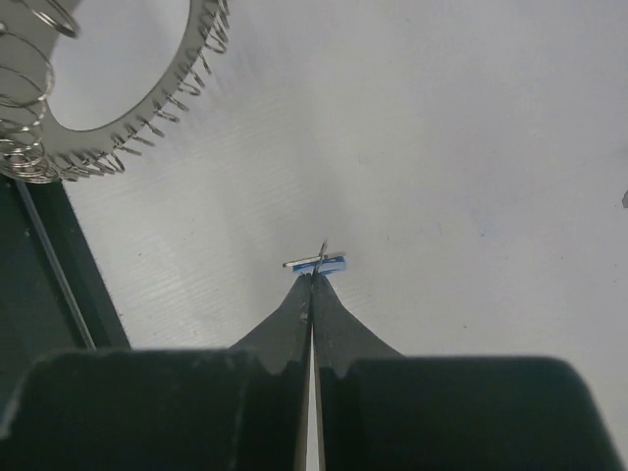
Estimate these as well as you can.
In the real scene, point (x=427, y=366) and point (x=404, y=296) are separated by 291 mm, point to point.
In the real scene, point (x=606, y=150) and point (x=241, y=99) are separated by 307 mm, point to point.
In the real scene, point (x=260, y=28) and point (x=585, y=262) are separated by 332 mm, point to point.
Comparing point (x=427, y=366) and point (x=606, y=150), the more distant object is point (x=606, y=150).
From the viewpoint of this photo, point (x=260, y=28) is 303 mm away.
